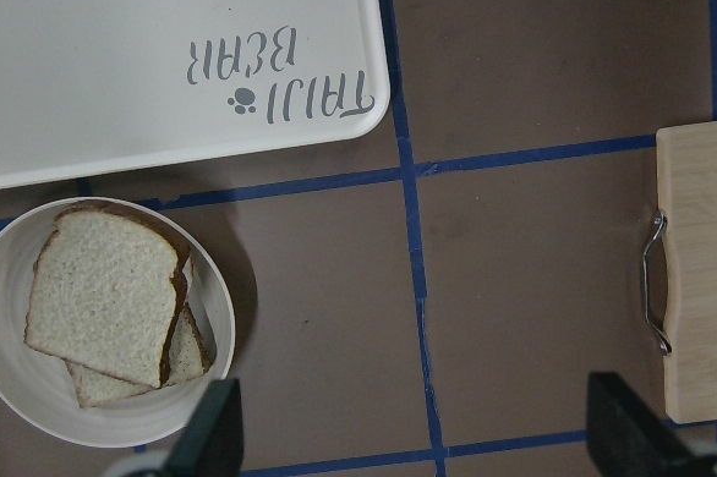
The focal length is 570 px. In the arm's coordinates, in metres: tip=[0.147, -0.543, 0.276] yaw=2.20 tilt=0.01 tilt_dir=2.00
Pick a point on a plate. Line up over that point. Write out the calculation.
Plate: at (29, 379)
Going straight down, the gripper lands at: (382, 222)
Offset right in the image: about -0.275 m
Offset up in the image: about -0.116 m
Image right, in the arm's axes = (cos(yaw), sin(yaw)) = (cos(2.20), sin(2.20)) = (-0.589, 0.808)
Image up, in the arm's axes = (-sin(yaw), cos(yaw)) = (-0.808, -0.589)
Move = offset right * image right + offset up * image up = -0.275 * (-0.589, 0.808) + (-0.116) * (-0.808, -0.589) = (0.256, -0.154) m
New position = tip + move = (0.147, -0.543) + (0.256, -0.154) = (0.403, -0.697) m
Length of the move = sqrt(0.256^2 + (-0.154)^2) = 0.299 m
Already lined up (within 0.02 m)? 0.299 >= 0.02, so no
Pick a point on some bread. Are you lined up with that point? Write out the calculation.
Bread: at (109, 288)
Going straight down, the gripper lands at: (382, 222)
Offset right in the image: about -0.197 m
Offset up in the image: about -0.037 m
Image right, in the arm's axes = (cos(yaw), sin(yaw)) = (cos(2.20), sin(2.20)) = (-0.589, 0.808)
Image up, in the arm's axes = (-sin(yaw), cos(yaw)) = (-0.808, -0.589)
Move = offset right * image right + offset up * image up = -0.197 * (-0.589, 0.808) + (-0.037) * (-0.808, -0.589) = (0.146, -0.137) m
New position = tip + move = (0.147, -0.543) + (0.146, -0.137) = (0.293, -0.680) m
Length of the move = sqrt(0.146^2 + (-0.137)^2) = 0.200 m
Lined up (within 0.02 m)? 0.200 >= 0.02, so no
